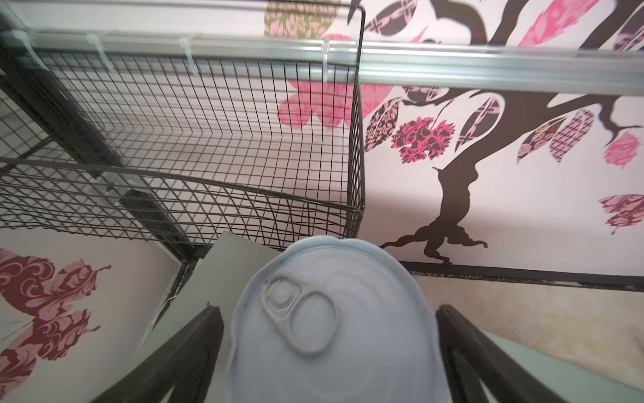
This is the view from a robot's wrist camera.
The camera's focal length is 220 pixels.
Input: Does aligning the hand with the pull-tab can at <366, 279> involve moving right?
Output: yes
